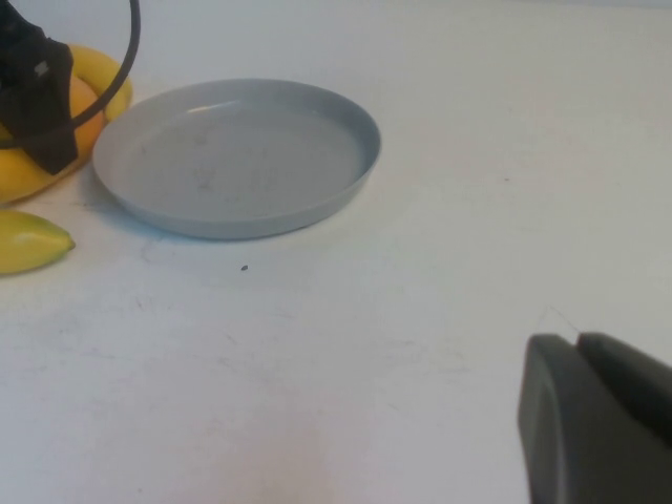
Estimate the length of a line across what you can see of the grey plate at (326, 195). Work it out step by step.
Real size ≈ 19.3 cm
Opposite edges: (93, 167), (379, 152)
Apparent size = sqrt((379 - 93)^2 + (167 - 152)^2) = 286 px
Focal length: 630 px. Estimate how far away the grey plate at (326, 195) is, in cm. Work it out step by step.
Depth = focal length * real size / apparent size = 630 * 19.3 / 286 = 42.5 cm
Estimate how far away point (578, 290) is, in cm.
36.1
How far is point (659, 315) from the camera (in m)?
0.347
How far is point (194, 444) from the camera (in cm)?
28.1
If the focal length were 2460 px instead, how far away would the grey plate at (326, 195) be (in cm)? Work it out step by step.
Depth = focal length * real size / apparent size = 2460 * 19.3 / 286 = 166.0 cm
